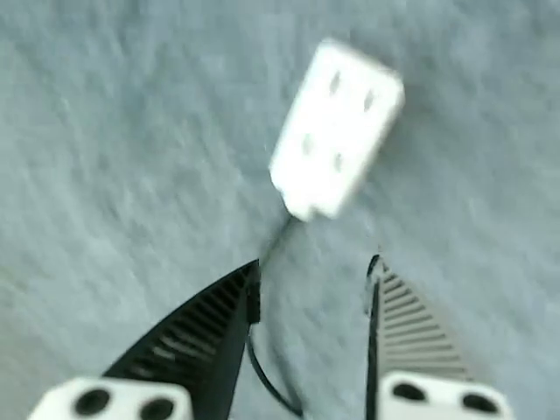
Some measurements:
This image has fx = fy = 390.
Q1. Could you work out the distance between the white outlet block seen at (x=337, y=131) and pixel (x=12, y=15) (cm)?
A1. 13.4 centimetres

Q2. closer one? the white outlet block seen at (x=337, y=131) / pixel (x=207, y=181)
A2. The white outlet block seen at (x=337, y=131)

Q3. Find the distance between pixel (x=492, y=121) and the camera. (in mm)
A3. 140 millimetres

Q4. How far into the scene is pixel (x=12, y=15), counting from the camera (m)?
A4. 0.152 metres

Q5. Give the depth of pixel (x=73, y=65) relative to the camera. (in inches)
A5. 6.1 inches

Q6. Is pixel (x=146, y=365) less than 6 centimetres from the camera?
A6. No

